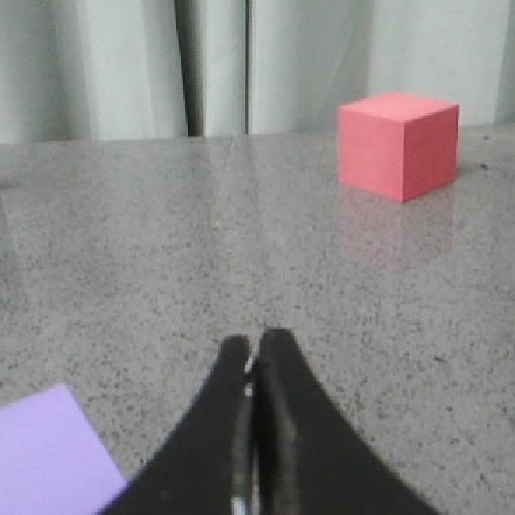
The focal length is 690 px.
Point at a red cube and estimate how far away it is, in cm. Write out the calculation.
Pixel: (398, 139)
Opposite edges: (339, 146), (456, 146)
Apparent size = 456 - 339 = 117 px
Real size ≈ 8.4 cm
Distance from the camera = focal length × real size / apparent size = 690 × 8.4 / 117 = 49.5 cm
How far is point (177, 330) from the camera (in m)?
0.347
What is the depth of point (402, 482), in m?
0.074
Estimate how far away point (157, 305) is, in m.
0.371
